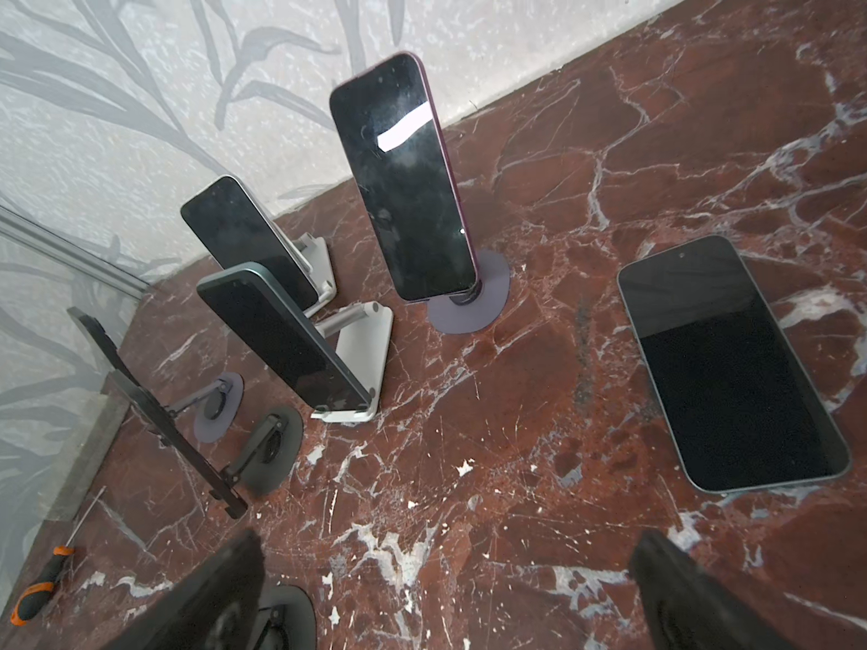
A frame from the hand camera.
Operator: Counting everything to the gripper's left as seen by the camera, is the phone at pixel (752, 429) one of the things counted?
Robot: no
Operator: Annotating this image, I draw a line starting at the gripper and ending at the phone at pixel (752, 429). Does it head right or left?
Robot: right
